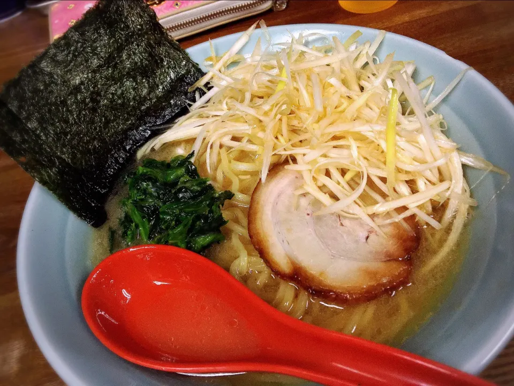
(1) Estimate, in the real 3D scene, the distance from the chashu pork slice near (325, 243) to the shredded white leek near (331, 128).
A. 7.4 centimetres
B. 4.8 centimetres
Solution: B. 4.8 centimetres
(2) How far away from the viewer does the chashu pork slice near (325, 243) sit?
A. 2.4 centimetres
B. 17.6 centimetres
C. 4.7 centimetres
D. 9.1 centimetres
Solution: B. 17.6 centimetres
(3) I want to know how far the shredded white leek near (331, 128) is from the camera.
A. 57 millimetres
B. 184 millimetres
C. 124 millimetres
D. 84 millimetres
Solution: B. 184 millimetres
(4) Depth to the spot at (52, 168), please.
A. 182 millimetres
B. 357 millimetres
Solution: A. 182 millimetres
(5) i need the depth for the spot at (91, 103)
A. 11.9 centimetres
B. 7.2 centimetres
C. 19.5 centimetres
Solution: C. 19.5 centimetres
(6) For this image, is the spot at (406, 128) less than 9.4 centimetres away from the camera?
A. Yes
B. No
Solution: B. No
